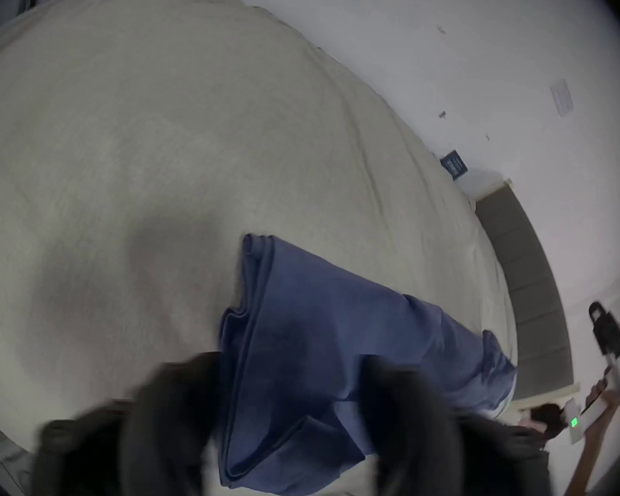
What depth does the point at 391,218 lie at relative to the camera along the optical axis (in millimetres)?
274

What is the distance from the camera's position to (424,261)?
0.297m

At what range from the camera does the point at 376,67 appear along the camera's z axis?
30.03 inches

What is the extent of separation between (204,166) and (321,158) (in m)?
0.130

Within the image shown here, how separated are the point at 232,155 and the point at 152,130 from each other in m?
0.065

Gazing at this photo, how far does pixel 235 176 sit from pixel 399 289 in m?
0.191

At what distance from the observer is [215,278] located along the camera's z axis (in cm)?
11.5

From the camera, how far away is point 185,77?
6.09 inches

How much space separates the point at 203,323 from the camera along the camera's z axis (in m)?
0.102

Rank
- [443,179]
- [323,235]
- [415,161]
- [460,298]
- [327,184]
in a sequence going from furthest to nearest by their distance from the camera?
[443,179] > [415,161] > [460,298] > [327,184] > [323,235]

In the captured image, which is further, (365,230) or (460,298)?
(460,298)

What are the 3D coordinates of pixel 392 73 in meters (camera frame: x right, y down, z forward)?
(0.383, -0.780, 0.770)

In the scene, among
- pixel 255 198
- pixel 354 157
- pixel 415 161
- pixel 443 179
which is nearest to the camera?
pixel 255 198

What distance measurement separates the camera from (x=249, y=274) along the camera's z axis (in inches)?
5.06

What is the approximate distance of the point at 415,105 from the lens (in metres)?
0.869

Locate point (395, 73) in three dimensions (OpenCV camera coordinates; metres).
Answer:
(0.394, -0.782, 0.763)

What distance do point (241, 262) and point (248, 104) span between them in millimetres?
167

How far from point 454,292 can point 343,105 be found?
38.9 cm

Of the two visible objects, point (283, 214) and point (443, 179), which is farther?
point (443, 179)

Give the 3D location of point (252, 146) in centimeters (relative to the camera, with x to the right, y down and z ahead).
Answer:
(-4.7, -8.6, 17.2)

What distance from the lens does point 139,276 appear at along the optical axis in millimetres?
90

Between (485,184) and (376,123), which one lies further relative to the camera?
(485,184)

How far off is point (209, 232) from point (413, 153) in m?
0.611
